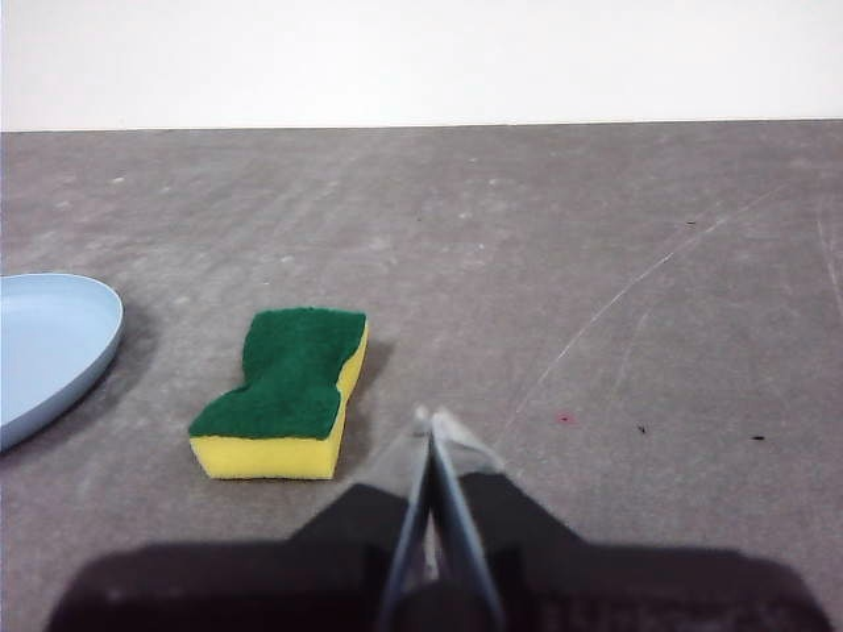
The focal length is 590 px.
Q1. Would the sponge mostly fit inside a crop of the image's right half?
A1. no

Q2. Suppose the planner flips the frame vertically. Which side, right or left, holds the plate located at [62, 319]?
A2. left

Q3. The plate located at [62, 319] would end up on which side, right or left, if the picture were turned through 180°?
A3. right

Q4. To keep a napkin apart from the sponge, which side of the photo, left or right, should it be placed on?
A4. right

